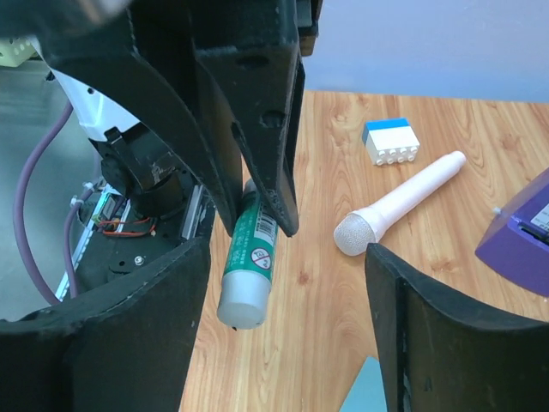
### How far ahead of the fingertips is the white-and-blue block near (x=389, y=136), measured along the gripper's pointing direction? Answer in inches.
Ignoring sideways offset, the white-and-blue block near (x=389, y=136) is ahead of the fingertips along the gripper's axis by 13 inches.

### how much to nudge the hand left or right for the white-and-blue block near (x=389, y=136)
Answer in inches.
The left/right gap between the gripper fingers and the white-and-blue block near (x=389, y=136) measures 5 inches to the right.

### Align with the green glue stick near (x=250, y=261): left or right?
The green glue stick near (x=250, y=261) is positioned to the gripper's left.

